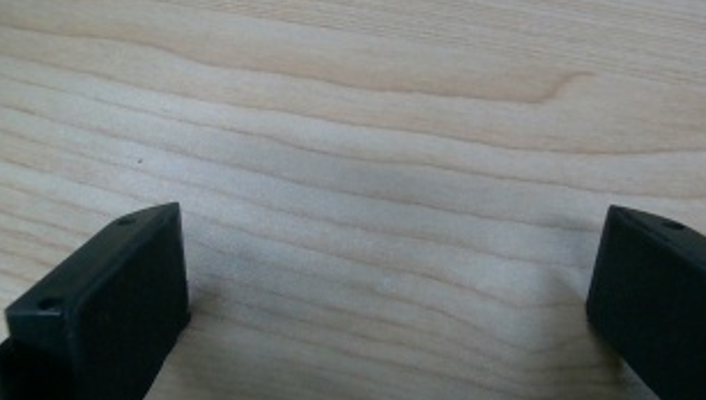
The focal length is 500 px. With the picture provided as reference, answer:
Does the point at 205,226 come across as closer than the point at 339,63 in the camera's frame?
Yes

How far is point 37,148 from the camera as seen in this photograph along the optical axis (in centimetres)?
11.8

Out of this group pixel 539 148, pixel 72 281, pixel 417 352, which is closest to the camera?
pixel 72 281

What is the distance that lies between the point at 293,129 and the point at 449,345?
6.1cm

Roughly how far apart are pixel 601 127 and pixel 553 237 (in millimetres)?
34

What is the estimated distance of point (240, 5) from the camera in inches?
5.58

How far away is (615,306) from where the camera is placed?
3.31 inches

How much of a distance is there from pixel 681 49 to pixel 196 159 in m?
0.129

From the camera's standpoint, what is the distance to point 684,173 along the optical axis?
11.7cm

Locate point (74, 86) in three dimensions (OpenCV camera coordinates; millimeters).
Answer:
(-72, -29, 127)

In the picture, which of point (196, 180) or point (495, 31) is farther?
point (495, 31)

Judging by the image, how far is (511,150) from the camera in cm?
11.9

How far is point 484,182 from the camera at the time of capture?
0.115 m

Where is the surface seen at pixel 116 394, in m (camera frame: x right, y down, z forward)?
(-0.032, 0.026, 0.065)

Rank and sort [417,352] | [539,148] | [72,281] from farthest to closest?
[539,148] > [417,352] > [72,281]

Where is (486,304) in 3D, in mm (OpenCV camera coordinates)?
(27, 21, 101)

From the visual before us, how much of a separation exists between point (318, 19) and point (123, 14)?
5.5 centimetres

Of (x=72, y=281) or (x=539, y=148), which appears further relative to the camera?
(x=539, y=148)

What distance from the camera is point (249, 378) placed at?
0.093 meters

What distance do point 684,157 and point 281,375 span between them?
10.4 cm

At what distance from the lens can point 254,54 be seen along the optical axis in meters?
0.133

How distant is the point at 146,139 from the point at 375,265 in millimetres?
63

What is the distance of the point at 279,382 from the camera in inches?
3.66
